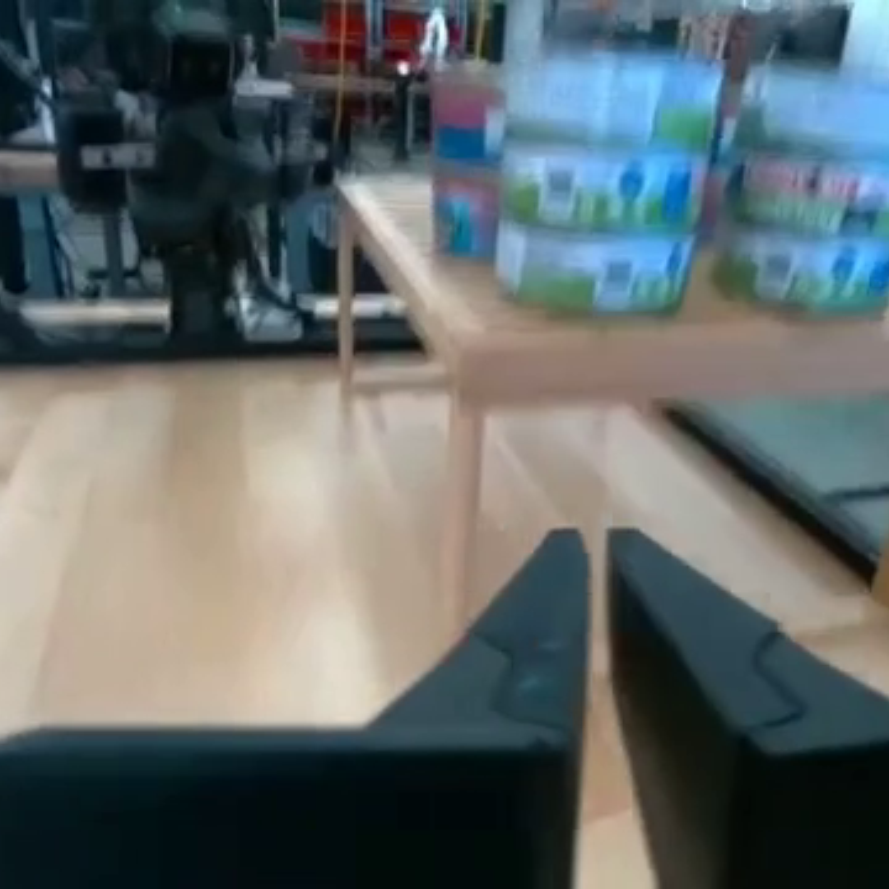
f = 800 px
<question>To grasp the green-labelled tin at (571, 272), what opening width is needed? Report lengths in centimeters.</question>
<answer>Probably around 3.0 centimeters.</answer>
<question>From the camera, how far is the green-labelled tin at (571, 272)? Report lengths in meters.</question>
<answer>Depth: 0.313 meters.</answer>
